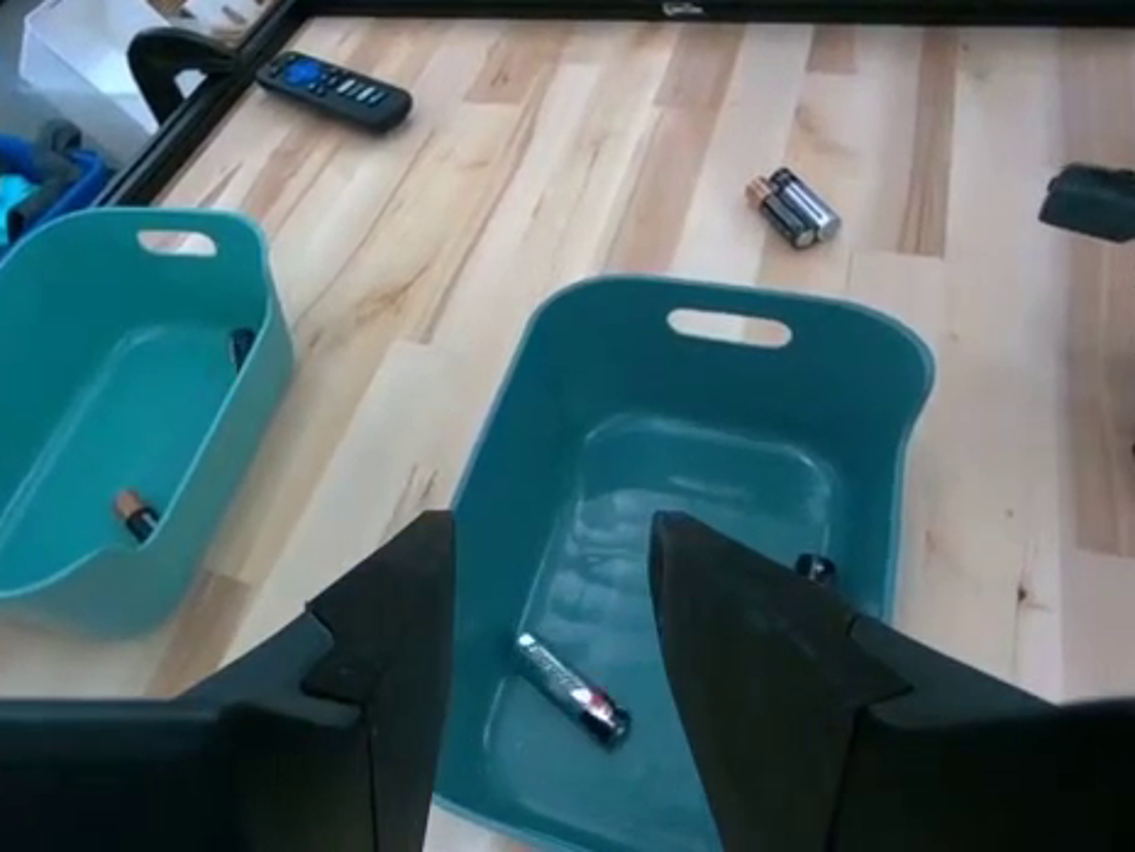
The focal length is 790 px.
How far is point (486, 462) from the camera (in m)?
0.286
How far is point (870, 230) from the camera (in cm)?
41.6
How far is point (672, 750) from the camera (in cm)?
28.2
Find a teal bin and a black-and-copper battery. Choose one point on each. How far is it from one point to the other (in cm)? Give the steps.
Teal bin: pixel (76, 399), depth ≈ 43.4 cm
Black-and-copper battery: pixel (572, 692), depth ≈ 29.1 cm
Gap across the image ≈ 27.9 cm
Depth gap = 43.4 - 29.1 = 14.3 cm
Straight-line distance = √(gap across the image² + depth gap²) = √(27.9² + 14.3²) = 31.4 cm
